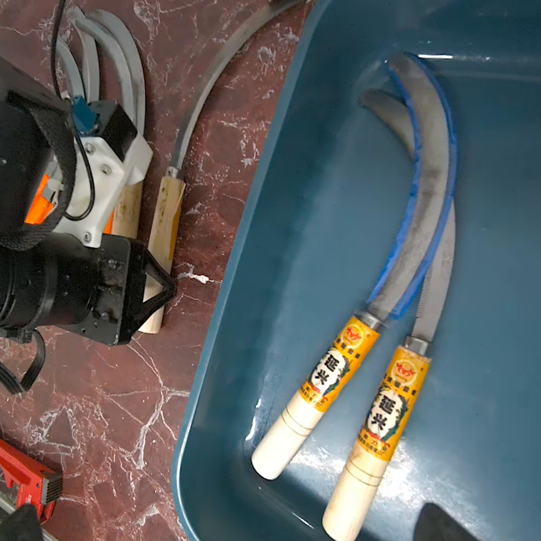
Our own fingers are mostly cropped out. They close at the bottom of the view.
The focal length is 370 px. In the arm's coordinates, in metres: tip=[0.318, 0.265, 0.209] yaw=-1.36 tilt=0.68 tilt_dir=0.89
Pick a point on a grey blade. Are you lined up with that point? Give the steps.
Grey blade: pixel (113, 25)
Going straight down, the gripper lands at: (348, 400)
Gap right in the image ≈ -0.216 m
Gap up in the image ≈ 0.323 m
Image right, in the arm's axes = (cos(yaw), sin(yaw)) = (cos(-1.36), sin(-1.36)) = (0.209, -0.978)
Image up, in the arm's axes = (-sin(yaw), cos(yaw)) = (0.978, 0.209)
Move = gap right × image right + gap up × image up = -0.216 × (0.209, -0.978) + 0.323 × (0.978, 0.209) = (0.271, 0.279) m
Goal = tip + move = (0.318, 0.265) + (0.271, 0.279) = (0.589, 0.544) m
Distance to move = √(0.271² + 0.279²) = 0.389 m
Lined up (within 0.02 m)? 0.389 ≥ 0.02, so no
